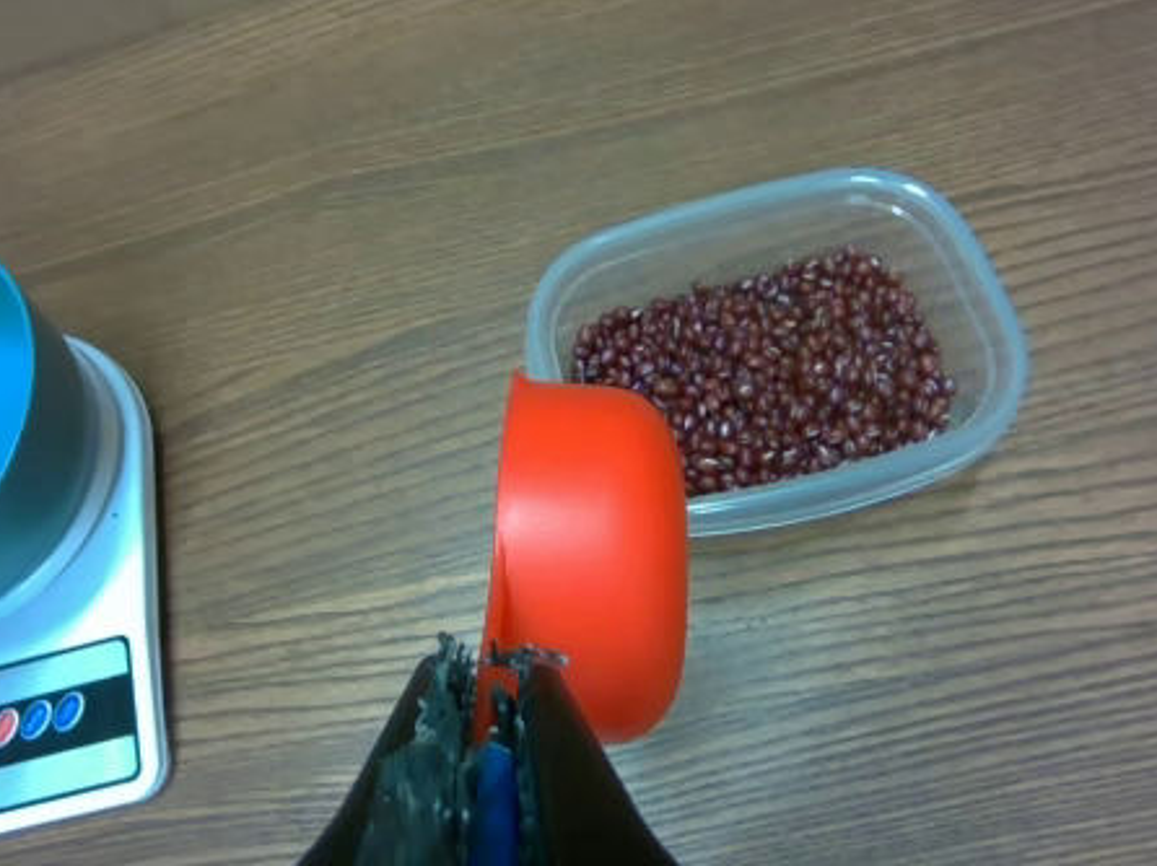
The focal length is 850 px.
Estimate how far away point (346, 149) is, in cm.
44.8
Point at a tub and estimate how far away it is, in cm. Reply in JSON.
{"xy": [989, 322], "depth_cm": 27.7}
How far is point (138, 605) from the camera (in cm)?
34.2
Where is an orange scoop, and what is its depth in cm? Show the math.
Location: (592, 556)
Opposite edges: (494, 556), (688, 576)
Size in the image = √((688 - 494)² + (576 - 556)²) = 195 px
Physical size ≈ 2.9 cm
Depth = focal length · physical size / size in the image = 850 · 2.9 / 195 = 12.6 cm
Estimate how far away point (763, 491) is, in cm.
26.4
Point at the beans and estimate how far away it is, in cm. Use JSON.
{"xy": [779, 359], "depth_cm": 30.9}
